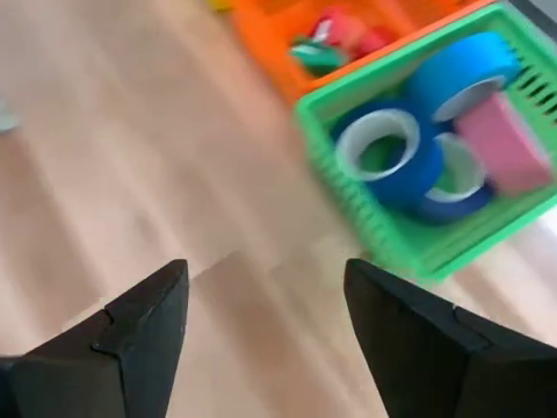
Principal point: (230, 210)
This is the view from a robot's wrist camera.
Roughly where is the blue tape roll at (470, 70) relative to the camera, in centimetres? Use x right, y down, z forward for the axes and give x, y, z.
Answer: 12.7, -7.6, 20.3
